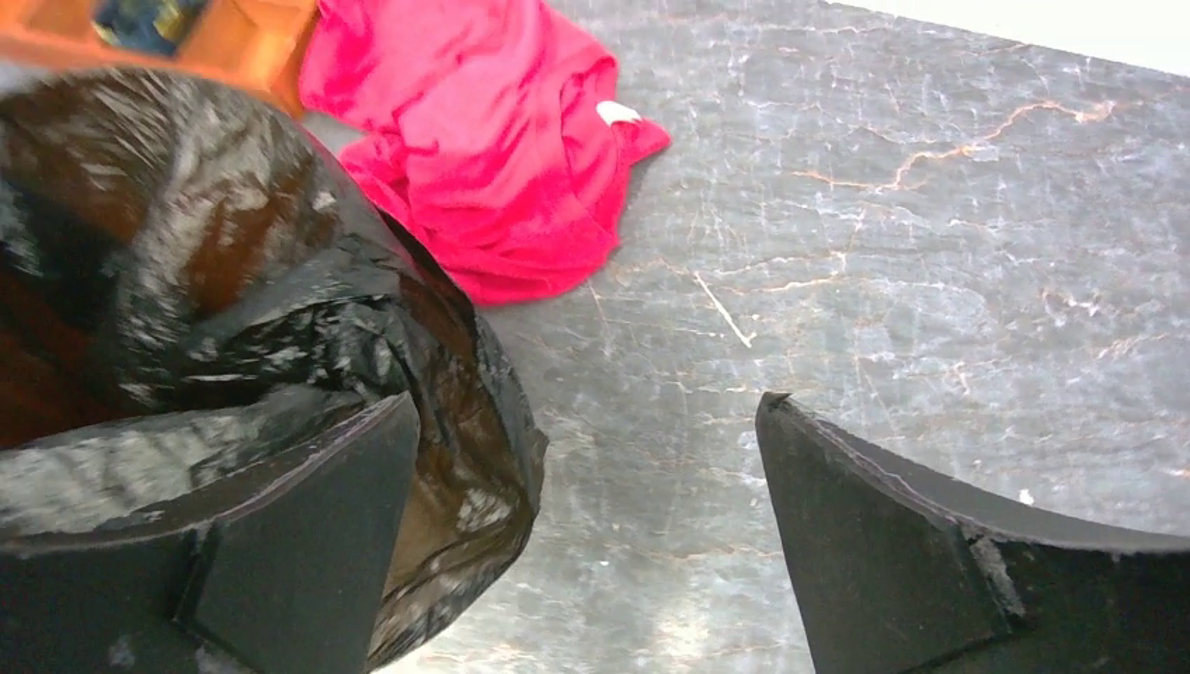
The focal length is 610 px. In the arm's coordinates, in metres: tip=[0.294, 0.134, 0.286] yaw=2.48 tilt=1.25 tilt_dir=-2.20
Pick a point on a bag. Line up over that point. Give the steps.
Bag: pixel (211, 240)
Going straight down, the gripper lands at: (622, 507)
Error right in the image: about -0.148 m
Error up in the image: about 0.078 m
Image right, in the arm's axes = (cos(yaw), sin(yaw)) = (cos(2.48), sin(2.48)) = (-0.789, 0.614)
Image up, in the arm's axes = (-sin(yaw), cos(yaw)) = (-0.614, -0.789)
Move = error right * image right + error up * image up = -0.148 * (-0.789, 0.614) + 0.078 * (-0.614, -0.789) = (0.069, -0.152) m
Target = tip + move = (0.294, 0.134) + (0.069, -0.152) = (0.363, -0.018) m
Length of the move = sqrt(0.069^2 + (-0.152)^2) = 0.167 m
Lined up to begin with (within 0.02 m)? 0.167 >= 0.02, so no
